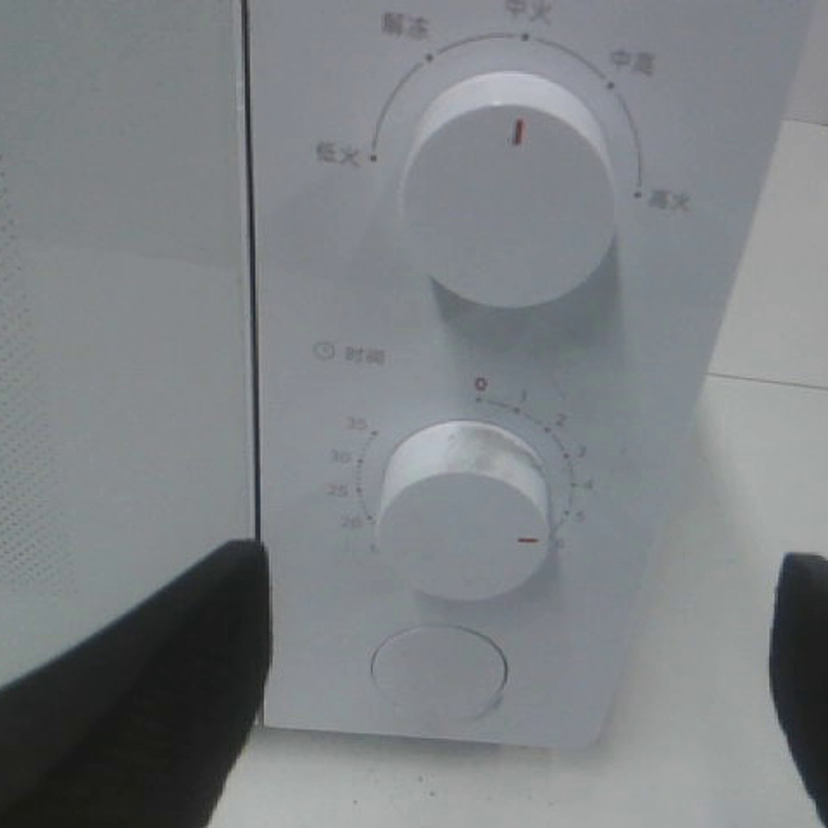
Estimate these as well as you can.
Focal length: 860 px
Suppose you list the objects from nearest to farthest relative to the camera. Is the power knob at (511, 188) listed later than the round button at (437, 671)?
no

If a radar at the camera scanned the scene, which of the power knob at (511, 188) or the round button at (437, 671) would give the longer echo delay?
the round button

